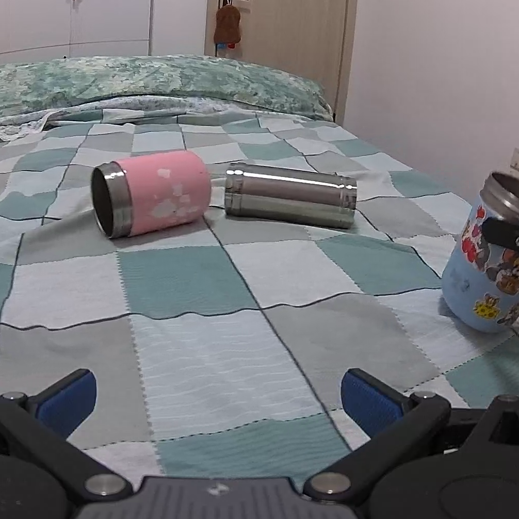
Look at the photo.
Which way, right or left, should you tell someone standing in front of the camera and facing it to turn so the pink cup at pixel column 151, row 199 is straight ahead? right
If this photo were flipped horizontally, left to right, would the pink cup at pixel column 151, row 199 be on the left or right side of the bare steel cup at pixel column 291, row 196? right
